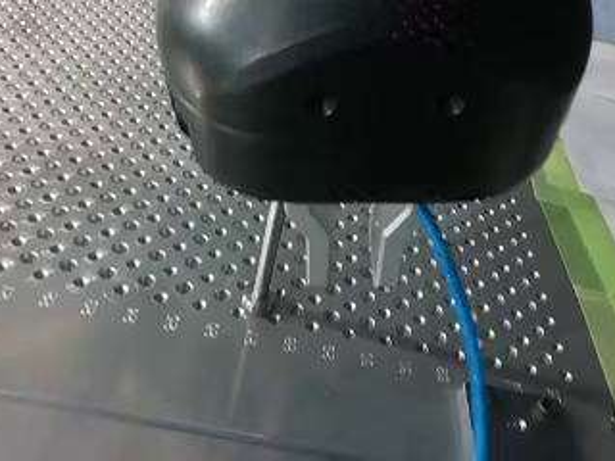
thin upright post pixel ... (268, 254)
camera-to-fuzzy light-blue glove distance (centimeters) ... Can't see any fuzzy light-blue glove
